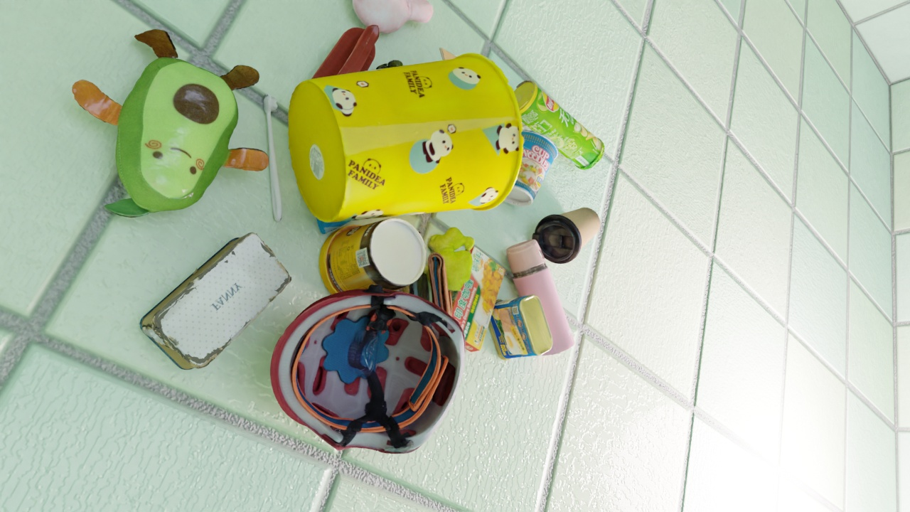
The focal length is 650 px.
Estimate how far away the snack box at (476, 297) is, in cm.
106.5
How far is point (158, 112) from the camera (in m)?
0.730
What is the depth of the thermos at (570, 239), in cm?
121.5
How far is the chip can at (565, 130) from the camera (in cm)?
125.6
